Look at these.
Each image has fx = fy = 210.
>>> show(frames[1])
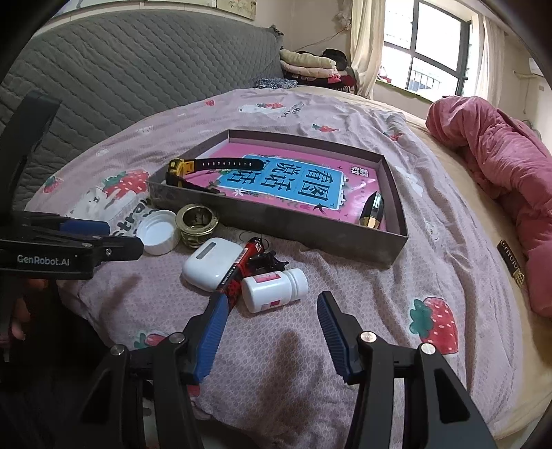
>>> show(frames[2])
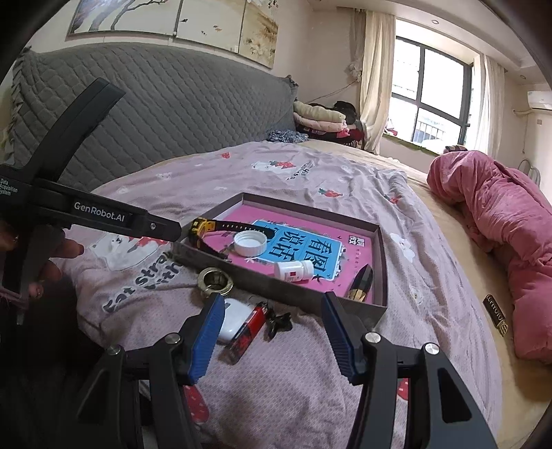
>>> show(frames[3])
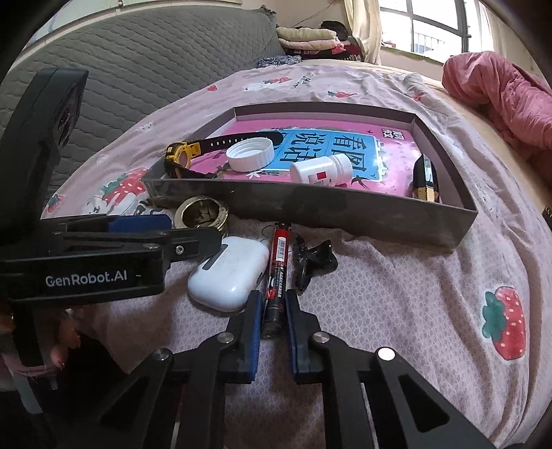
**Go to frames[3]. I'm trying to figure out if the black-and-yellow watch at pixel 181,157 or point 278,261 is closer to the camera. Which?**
point 278,261

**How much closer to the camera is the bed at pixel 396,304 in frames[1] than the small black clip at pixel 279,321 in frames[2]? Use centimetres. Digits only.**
6.2

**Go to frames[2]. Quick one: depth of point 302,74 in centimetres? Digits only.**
211.0

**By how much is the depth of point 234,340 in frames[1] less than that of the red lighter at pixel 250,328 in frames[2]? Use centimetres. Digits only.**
6.4

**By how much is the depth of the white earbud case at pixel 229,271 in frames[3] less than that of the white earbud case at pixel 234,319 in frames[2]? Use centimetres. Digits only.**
8.5

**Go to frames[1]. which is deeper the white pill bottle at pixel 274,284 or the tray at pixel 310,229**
tray

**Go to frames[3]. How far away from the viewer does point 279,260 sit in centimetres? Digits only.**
13.2

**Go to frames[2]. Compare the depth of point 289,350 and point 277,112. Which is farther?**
point 277,112

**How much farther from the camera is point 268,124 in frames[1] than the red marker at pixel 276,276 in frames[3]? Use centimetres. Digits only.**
35.9

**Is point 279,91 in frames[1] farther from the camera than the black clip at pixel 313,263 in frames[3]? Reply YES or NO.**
YES

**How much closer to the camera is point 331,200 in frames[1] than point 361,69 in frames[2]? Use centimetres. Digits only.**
161.6

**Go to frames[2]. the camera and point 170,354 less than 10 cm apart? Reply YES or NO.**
YES

